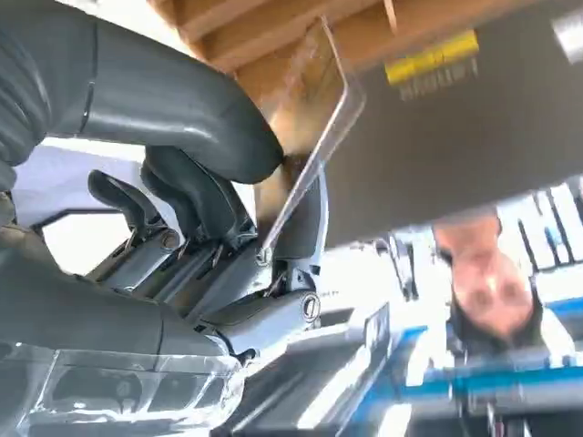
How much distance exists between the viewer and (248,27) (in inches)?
9.04

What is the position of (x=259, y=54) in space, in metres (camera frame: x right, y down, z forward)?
(-0.019, -0.097, 0.233)

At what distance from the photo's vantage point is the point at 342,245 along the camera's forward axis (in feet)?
1.048

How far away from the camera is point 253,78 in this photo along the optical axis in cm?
25.3

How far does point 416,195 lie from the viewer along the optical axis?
0.304 meters

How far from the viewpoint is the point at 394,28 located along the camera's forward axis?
0.737 ft

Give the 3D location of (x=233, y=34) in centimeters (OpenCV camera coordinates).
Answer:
(-3.4, -10.8, 23.1)

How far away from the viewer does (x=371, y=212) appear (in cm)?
31.6

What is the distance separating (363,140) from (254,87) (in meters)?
0.116

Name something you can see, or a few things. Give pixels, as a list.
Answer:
- card [316, 137]

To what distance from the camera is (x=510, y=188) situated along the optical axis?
279mm

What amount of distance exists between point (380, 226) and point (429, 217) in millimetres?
37

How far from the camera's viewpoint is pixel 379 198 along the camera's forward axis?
315 mm
